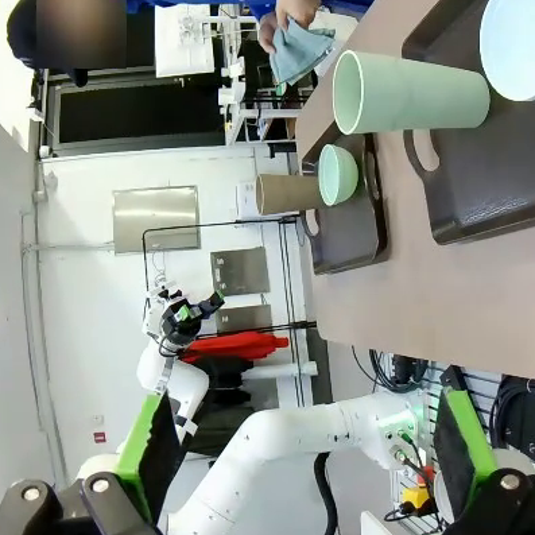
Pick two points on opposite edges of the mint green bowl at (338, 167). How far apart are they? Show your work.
Actual span ≈ 9.8 cm
Edges: (338, 147), (338, 202)
Span in pixels = 202 − 147 = 55 px
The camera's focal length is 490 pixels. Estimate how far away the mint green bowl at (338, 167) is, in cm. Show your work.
Distance = focal length × actual span / span in pixels = 490 × 9.8 / 55 = 87.3 cm
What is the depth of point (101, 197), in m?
4.028
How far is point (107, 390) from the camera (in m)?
3.885
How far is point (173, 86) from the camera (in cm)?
414.1
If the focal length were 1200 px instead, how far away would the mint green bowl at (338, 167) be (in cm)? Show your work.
Distance = focal length × actual span / span in pixels = 1200 × 9.8 / 55 = 213.8 cm
